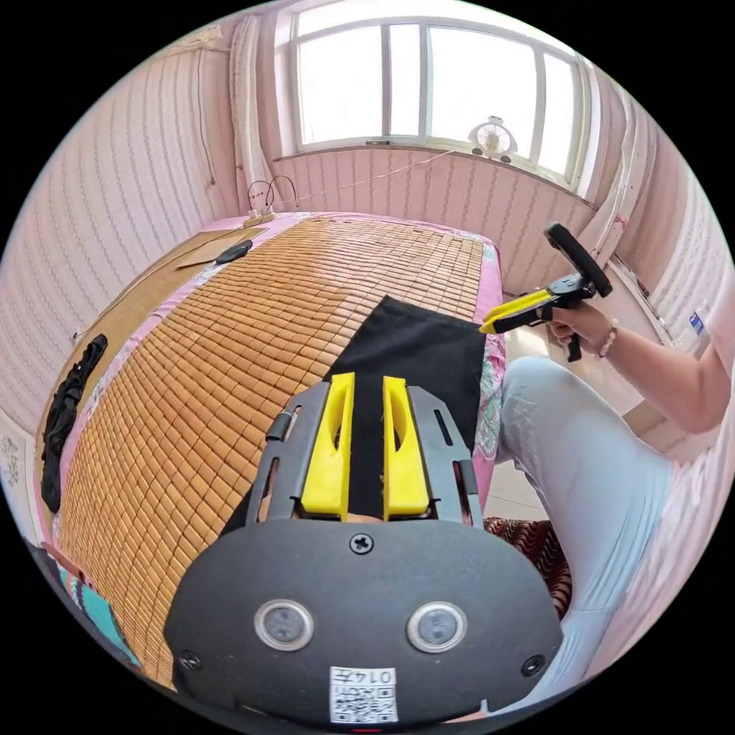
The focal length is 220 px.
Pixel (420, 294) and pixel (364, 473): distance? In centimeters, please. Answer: 46.2
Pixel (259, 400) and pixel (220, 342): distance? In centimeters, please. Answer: 23.1
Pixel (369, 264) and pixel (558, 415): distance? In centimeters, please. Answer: 64.6
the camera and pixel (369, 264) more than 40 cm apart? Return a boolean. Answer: true
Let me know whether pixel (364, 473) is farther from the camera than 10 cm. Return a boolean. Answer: true
